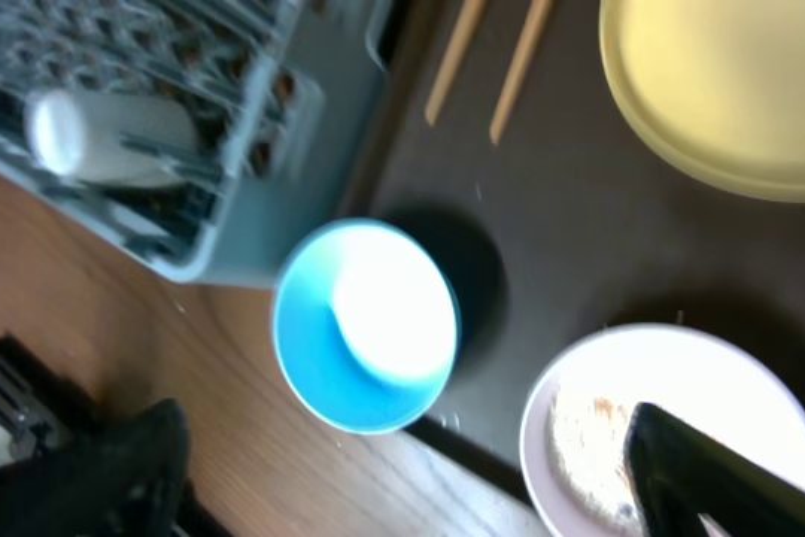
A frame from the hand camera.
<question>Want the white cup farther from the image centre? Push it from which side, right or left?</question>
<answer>right</answer>
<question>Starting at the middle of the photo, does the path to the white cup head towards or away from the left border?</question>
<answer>towards</answer>
